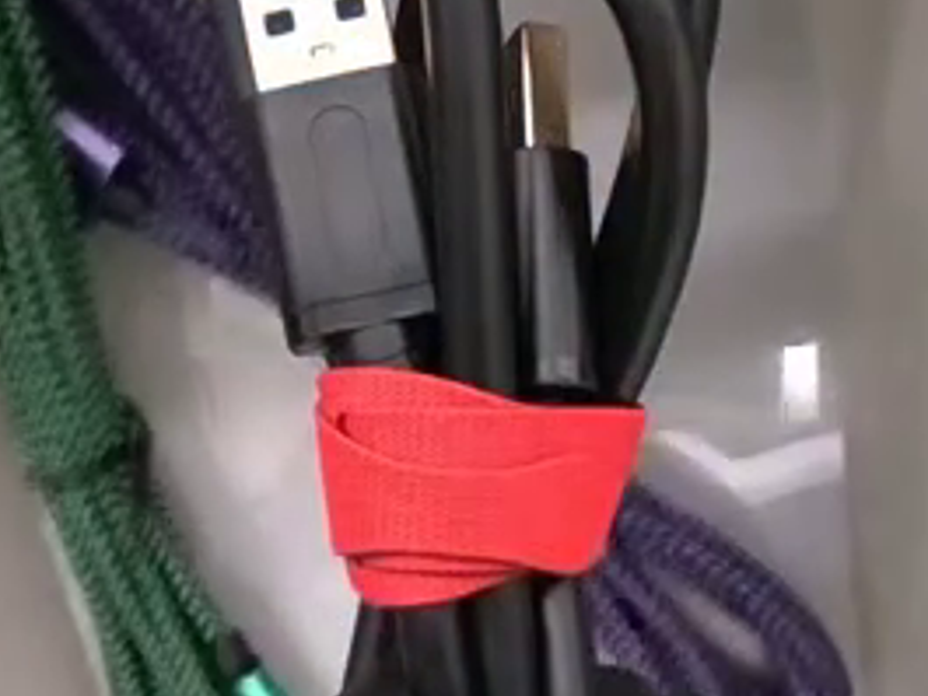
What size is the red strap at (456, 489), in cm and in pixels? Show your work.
Physical size ≈ 2.4 cm
Edge pixels: (323, 489), (625, 489)
Size in pixels = 625 − 323 = 302 px
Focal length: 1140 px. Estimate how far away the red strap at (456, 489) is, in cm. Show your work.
Depth = focal length × physical size ÷ size in pixels = 1140 × 2.4 ÷ 302 = 9.1 cm
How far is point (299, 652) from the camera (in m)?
0.186
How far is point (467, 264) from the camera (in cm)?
8.8
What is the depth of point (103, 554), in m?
0.165
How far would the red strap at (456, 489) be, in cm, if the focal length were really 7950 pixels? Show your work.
Depth = focal length × physical size ÷ size in pixels = 7950 × 2.4 ÷ 302 = 63.2 cm
